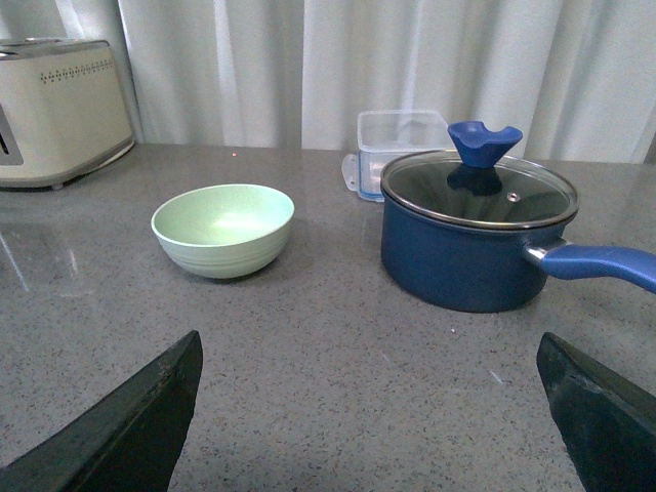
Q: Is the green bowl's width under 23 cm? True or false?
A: true
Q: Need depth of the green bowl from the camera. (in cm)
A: 44.2 cm
